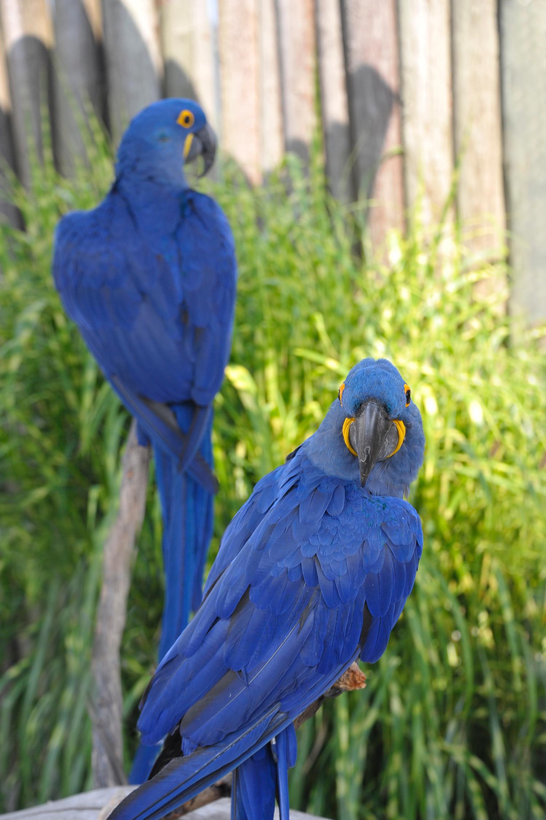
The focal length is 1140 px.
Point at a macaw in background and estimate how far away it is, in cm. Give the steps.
Location: (161, 325)
Opposite edges: (146, 109), (146, 773)
Size in the image = 773 - 109 = 664 px
Physical size ≈ 86.0 cm
Depth = focal length · physical size / size in the image = 1140 · 86.0 / 664 = 147.7 cm
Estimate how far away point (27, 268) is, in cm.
186.1
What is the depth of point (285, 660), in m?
1.07
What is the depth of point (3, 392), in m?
1.73
